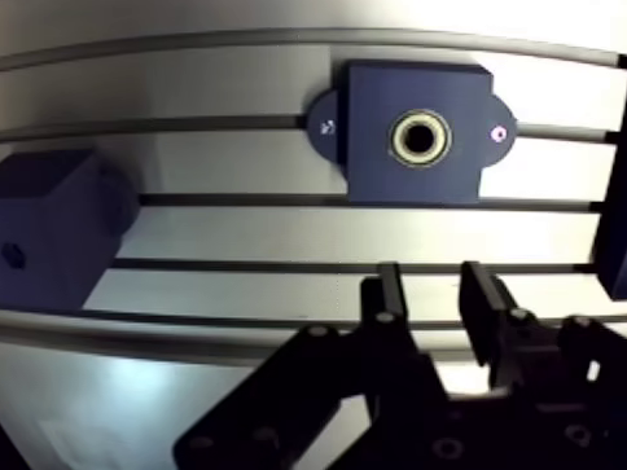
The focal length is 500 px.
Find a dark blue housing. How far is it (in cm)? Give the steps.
Pixel: (380, 166)
Edges: (305, 129), (516, 136)
Size in pixels = sqrt((516 - 305)**2 + (136 - 129)**2) = 211 px
Actual size ~ 12.0 cm
Distance from the camera = focal length * actual size / size in pixels = 500 * 12.0 / 211 = 28.4 cm
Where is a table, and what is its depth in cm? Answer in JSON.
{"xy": [185, 159], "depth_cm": 28.9}
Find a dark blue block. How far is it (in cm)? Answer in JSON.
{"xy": [35, 231], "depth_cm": 23.1}
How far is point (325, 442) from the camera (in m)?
0.40
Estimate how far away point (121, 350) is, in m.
0.36
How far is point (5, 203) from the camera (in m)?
0.22
